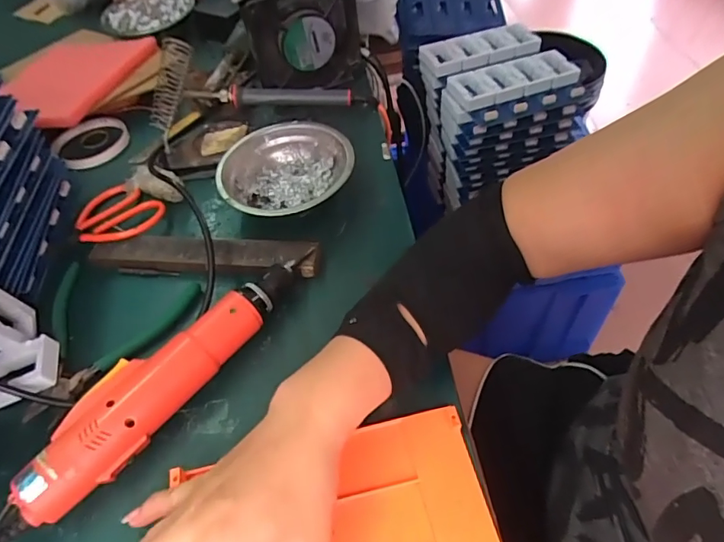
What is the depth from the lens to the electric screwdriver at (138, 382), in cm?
36.4
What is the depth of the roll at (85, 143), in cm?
56.2
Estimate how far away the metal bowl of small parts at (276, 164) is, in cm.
47.0
